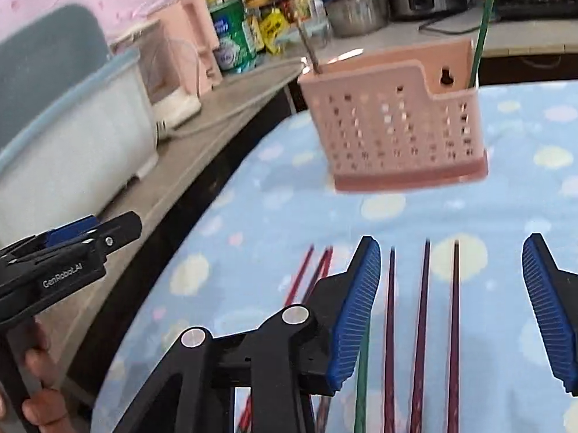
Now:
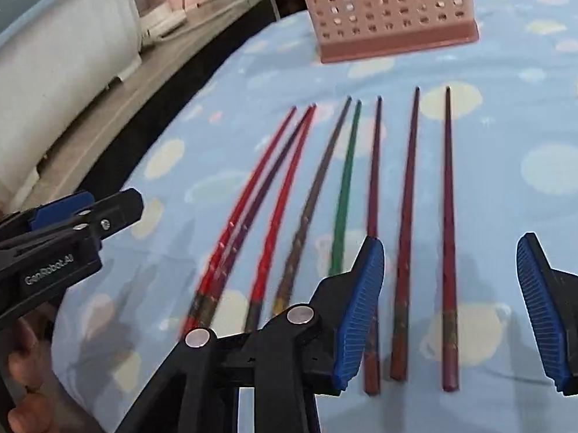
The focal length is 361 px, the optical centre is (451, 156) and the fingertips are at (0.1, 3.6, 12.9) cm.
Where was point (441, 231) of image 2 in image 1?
[447, 397]
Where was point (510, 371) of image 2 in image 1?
out of view
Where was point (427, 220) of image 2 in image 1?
[435, 387]
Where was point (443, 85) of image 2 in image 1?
[452, 238]
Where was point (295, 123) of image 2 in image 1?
[314, 265]
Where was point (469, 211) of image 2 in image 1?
[472, 380]
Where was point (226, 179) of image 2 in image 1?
[251, 315]
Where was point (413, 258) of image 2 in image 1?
[424, 420]
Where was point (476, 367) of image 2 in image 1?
out of view
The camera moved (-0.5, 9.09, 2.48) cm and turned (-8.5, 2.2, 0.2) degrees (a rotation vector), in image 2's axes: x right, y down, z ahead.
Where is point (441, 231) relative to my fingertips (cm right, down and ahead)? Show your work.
Match in image 1: (447, 397)
Lens distortion: too large to triangulate
Depth ≈ 20.6 cm
Right of the camera = (x - centre x) · depth / focal length = (441 - 451) · 20.6 / 361 = -0.6 cm
Down from the camera = (y - centre y) · depth / focal length = (231 - 156) · 20.6 / 361 = 4.3 cm
Offset = (right, down, depth) - fingertips = (-0.6, 4.3, 20.6) - (0.1, 3.6, 12.9) = (-0.7, 0.7, 7.7) cm
Is that point where the fingertips would close? no
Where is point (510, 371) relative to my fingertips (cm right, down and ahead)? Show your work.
Match in image 1: out of view, so can't triangulate
Depth ≈ 14.1 cm
Right of the camera ≈ 2.7 cm
Down from the camera ≈ 9.7 cm
Offset = (right, down, depth) - fingertips = (2.7, 9.7, 14.1) - (0.1, 3.6, 12.9) = (2.6, 6.1, 1.2) cm
Is that point where the fingertips would close? no
